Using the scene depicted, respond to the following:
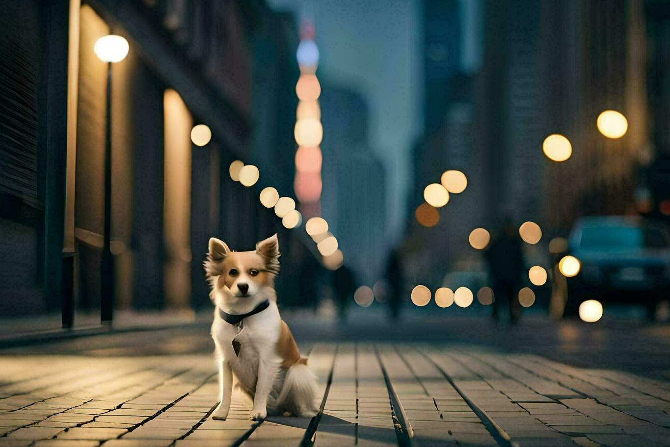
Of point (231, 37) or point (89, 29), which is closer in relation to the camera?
point (89, 29)

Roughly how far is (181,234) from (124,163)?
752cm

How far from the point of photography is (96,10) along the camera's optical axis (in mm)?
22643

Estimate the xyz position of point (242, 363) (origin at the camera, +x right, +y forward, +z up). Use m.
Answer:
(-0.49, 5.54, -0.74)

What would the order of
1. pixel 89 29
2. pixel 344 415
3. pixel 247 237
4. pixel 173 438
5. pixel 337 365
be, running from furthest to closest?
pixel 247 237 > pixel 89 29 > pixel 337 365 > pixel 344 415 > pixel 173 438

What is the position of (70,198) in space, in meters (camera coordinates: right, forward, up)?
(-5.13, 20.35, 0.49)

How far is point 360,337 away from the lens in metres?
17.7

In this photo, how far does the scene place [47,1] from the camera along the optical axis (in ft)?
63.6

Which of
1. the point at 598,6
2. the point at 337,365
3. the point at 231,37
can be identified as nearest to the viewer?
the point at 337,365

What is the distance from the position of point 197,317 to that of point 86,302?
6.76 metres

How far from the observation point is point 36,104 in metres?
17.8

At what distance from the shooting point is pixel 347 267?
35.9 m

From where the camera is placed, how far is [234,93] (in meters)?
47.6

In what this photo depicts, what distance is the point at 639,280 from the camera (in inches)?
830

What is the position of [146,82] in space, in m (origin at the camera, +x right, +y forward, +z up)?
(-5.53, 30.90, 4.15)

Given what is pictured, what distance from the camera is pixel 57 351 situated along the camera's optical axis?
12367 millimetres

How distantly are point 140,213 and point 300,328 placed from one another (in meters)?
9.36

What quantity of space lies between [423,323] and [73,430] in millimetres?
21804

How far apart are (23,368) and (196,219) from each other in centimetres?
2867

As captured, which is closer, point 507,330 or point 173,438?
point 173,438

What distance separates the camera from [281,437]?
5.22 m

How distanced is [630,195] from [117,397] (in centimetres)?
5256

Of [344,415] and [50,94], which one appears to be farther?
[50,94]
